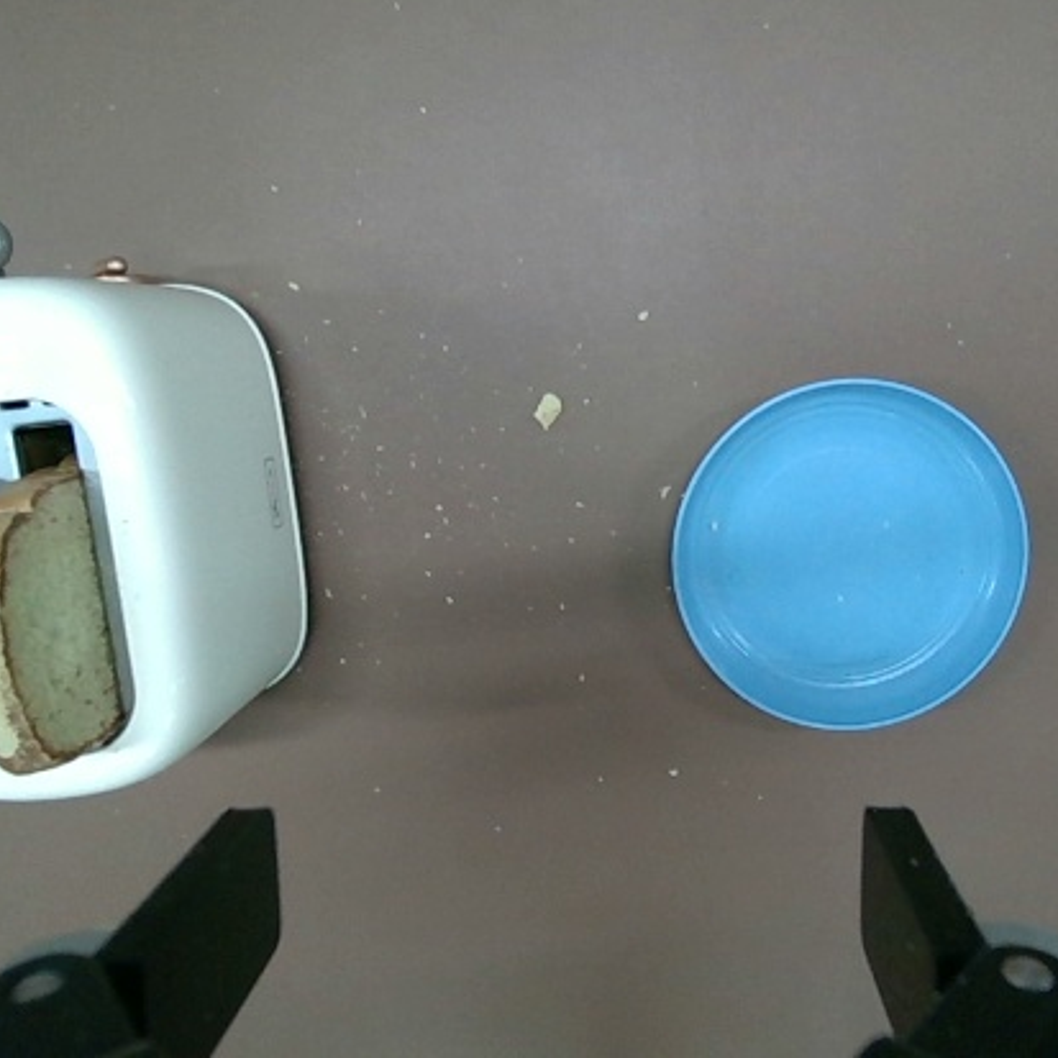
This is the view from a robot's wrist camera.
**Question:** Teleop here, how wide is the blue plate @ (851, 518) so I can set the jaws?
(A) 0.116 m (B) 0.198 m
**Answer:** (B) 0.198 m

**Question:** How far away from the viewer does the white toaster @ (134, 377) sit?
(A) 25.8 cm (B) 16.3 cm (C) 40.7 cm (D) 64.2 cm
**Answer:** (C) 40.7 cm

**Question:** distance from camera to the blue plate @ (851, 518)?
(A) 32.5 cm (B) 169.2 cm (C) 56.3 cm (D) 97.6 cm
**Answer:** (C) 56.3 cm

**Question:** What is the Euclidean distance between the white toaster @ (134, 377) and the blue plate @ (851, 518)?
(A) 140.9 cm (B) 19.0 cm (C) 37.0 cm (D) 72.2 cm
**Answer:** (C) 37.0 cm

